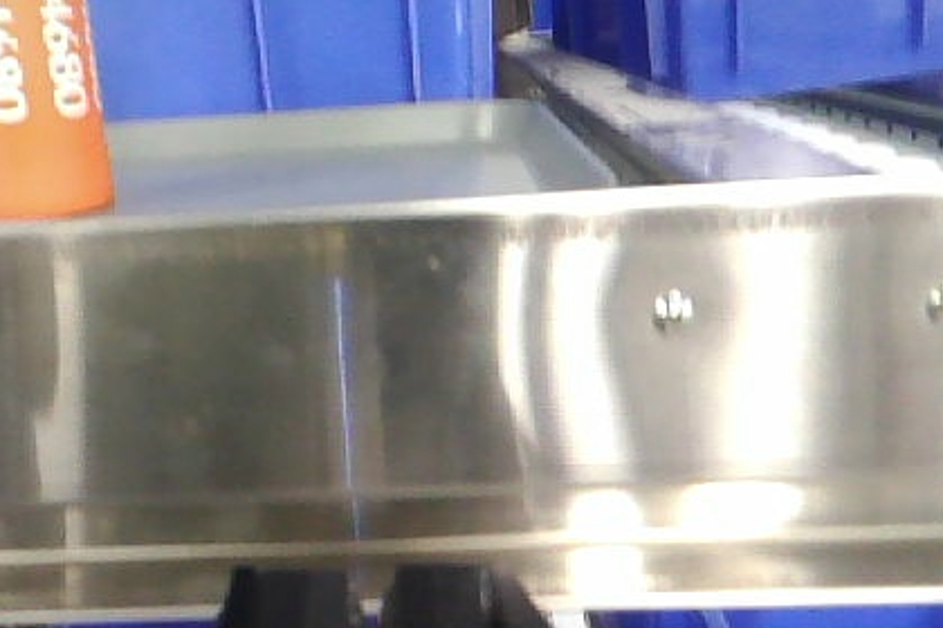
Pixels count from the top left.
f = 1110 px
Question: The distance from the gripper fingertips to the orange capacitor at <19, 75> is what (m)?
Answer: 0.260 meters.

